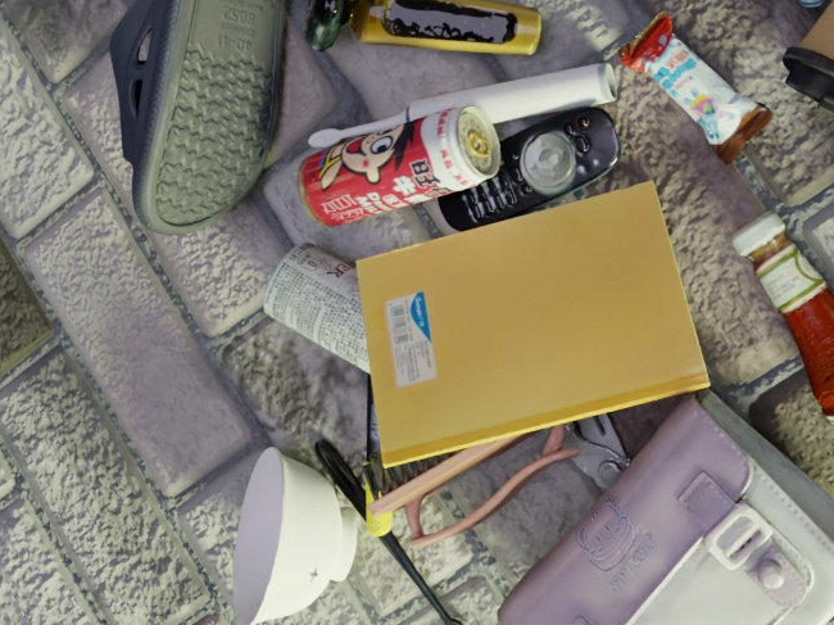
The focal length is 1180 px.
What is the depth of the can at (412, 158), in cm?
78.5
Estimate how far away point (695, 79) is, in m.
0.742
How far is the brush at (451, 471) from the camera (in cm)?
77.4
